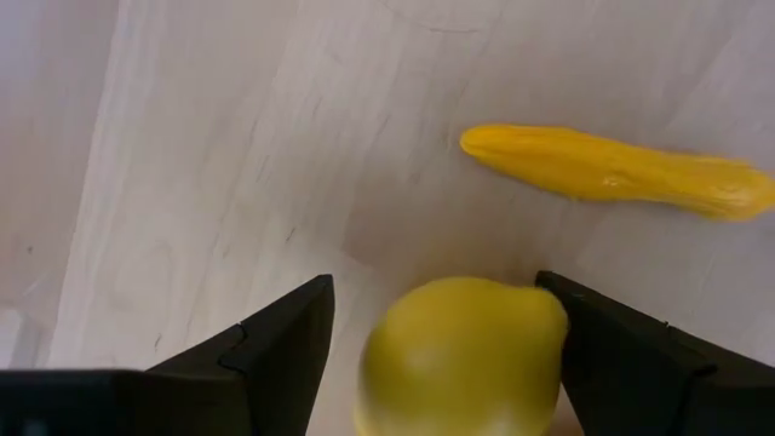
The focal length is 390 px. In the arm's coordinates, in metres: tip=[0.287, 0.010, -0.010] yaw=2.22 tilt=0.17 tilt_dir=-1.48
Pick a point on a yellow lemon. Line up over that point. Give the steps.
Yellow lemon: at (464, 355)
Where the gripper would land: (427, 290)
Offset right in the picture: about 0.009 m
Offset up in the picture: about 0.000 m
Picture right, in the arm's axes = (cos(yaw), sin(yaw)) = (cos(2.22), sin(2.22)) = (-0.605, 0.797)
Picture up, in the arm's axes = (-sin(yaw), cos(yaw)) = (-0.797, -0.605)
Move = offset right * picture right + offset up * picture up = 0.009 * (-0.605, 0.797) + 0.000 * (-0.797, -0.605) = (-0.005, 0.007) m
Goal = tip + move = (0.287, 0.010) + (-0.005, 0.007) = (0.282, 0.017) m
Distance to move = sqrt((-0.005)^2 + 0.007^2) = 0.009 m
Lined up to begin with (within 0.02 m)? 0.009 < 0.02, so yes
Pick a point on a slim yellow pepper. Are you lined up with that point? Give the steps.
Slim yellow pepper: at (618, 172)
Where the gripper would land: (427, 290)
Offset right in the picture: about 0.040 m
Offset up in the picture: about 0.036 m
Picture right, in the arm's axes = (cos(yaw), sin(yaw)) = (cos(2.22), sin(2.22)) = (-0.605, 0.797)
Picture up, in the arm's axes = (-sin(yaw), cos(yaw)) = (-0.797, -0.605)
Move = offset right * picture right + offset up * picture up = 0.040 * (-0.605, 0.797) + 0.036 * (-0.797, -0.605) = (-0.053, 0.010) m
Goal = tip + move = (0.287, 0.010) + (-0.053, 0.010) = (0.234, 0.020) m
Distance to move = sqrt((-0.053)^2 + 0.010^2) = 0.054 m
Lined up (within 0.02 m)? 0.054 >= 0.02, so no
